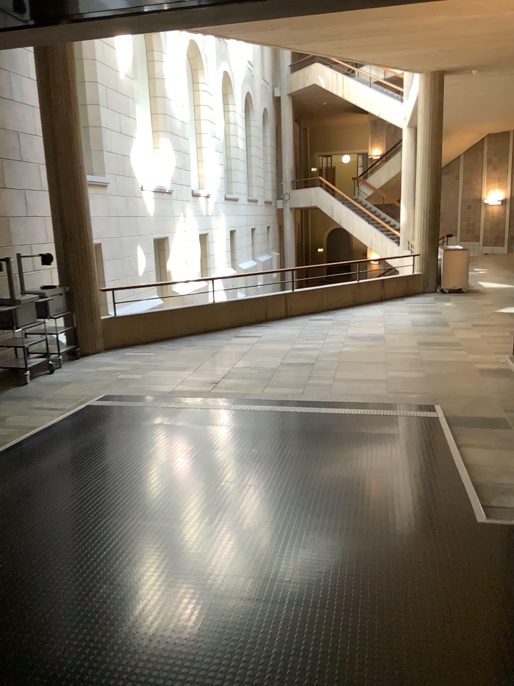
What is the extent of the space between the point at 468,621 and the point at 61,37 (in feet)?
11.9

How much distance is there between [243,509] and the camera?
3.42 meters

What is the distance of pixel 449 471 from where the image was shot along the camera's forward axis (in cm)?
392

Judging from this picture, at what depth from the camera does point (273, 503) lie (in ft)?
11.4

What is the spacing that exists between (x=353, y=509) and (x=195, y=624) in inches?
51.9

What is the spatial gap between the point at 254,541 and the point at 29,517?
136 centimetres

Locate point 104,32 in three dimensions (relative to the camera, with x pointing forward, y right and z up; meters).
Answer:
(3.34, -0.89, 1.78)

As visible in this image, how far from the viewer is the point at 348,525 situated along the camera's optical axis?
317cm

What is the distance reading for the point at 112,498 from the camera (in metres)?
3.54

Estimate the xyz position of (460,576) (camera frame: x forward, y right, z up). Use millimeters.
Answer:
(2658, 956, -1124)

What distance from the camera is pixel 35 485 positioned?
3744 mm

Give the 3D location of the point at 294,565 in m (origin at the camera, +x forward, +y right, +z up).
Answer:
(2.79, 0.19, -1.13)

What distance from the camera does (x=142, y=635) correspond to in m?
2.30

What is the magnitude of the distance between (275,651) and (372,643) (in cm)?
38

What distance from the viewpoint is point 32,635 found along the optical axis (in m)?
2.31

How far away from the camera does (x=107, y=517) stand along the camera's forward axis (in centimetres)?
331
